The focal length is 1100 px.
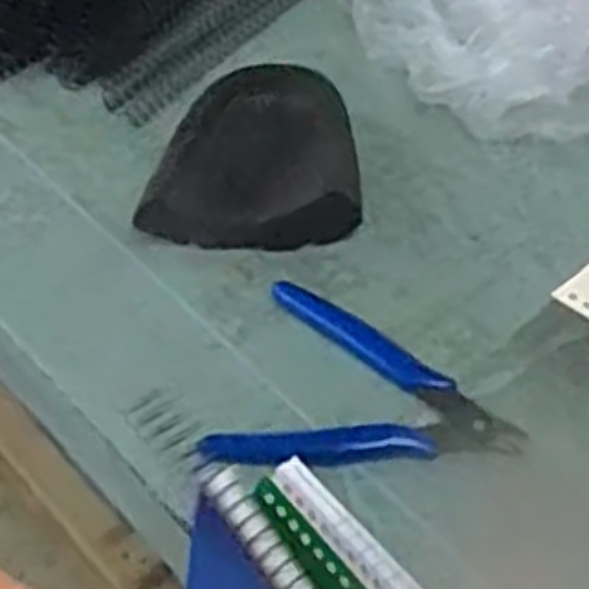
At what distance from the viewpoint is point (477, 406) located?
0.440 metres

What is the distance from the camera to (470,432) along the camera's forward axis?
434mm

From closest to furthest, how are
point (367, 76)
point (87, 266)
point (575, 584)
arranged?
point (575, 584), point (87, 266), point (367, 76)

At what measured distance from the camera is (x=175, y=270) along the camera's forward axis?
0.514 metres

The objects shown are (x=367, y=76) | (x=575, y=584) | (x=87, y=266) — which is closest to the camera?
(x=575, y=584)

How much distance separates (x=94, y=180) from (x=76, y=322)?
0.093 metres

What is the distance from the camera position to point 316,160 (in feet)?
1.682

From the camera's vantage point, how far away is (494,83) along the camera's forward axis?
1.691ft

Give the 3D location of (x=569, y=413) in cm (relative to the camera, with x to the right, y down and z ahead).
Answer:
(11.1, 4.8, 44.0)

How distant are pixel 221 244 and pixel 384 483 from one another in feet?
0.481

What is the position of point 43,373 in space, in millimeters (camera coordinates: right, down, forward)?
(-109, 34, 484)

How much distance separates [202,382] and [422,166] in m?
0.160

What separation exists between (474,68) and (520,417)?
178 millimetres

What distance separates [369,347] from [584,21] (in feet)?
0.580

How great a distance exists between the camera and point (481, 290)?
486mm

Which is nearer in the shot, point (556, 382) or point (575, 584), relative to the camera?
point (575, 584)

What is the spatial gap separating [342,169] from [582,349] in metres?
0.137

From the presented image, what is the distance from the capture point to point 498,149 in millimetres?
540

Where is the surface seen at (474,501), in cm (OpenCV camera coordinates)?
(6.9, 7.9, 42.0)

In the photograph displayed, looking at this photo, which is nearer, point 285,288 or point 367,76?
point 285,288

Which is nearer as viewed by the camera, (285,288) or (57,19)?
(285,288)

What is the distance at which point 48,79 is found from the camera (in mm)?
617

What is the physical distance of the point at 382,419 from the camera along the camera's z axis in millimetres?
446
